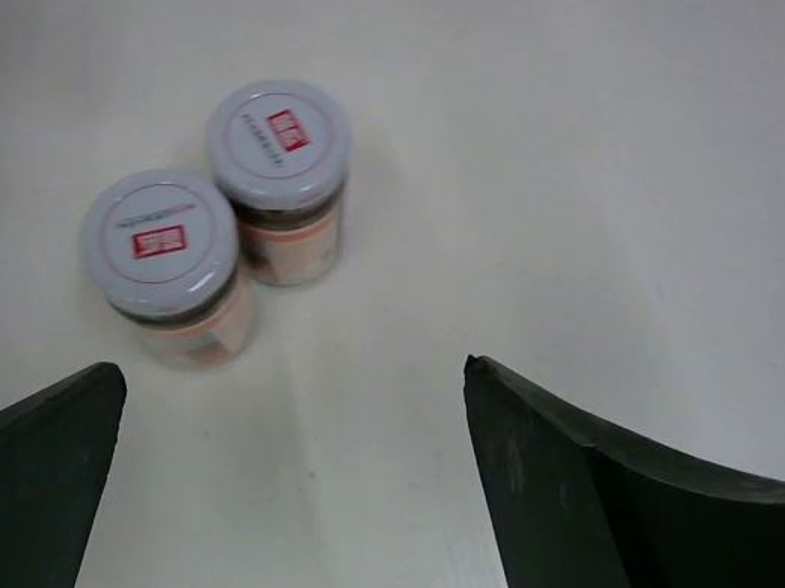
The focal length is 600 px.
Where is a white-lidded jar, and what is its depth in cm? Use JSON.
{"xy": [278, 134], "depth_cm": 25.2}
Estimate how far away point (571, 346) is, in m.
0.313
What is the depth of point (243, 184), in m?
0.243
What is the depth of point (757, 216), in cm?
34.5
